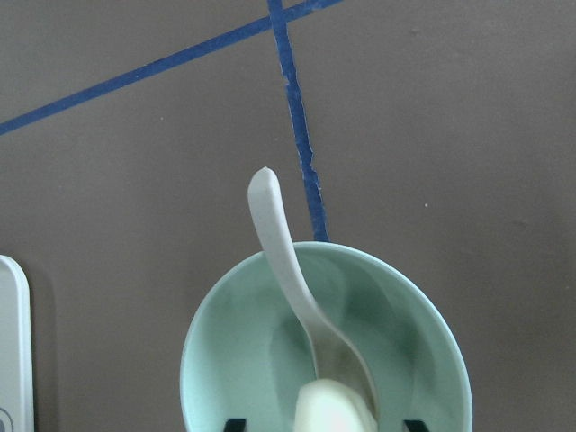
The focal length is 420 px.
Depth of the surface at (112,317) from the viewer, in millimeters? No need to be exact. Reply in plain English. About 297 millimeters from the camera.
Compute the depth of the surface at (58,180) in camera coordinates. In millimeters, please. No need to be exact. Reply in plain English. Maybe 326 millimeters.
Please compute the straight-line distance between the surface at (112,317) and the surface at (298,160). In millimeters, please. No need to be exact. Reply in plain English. Close to 173 millimeters.
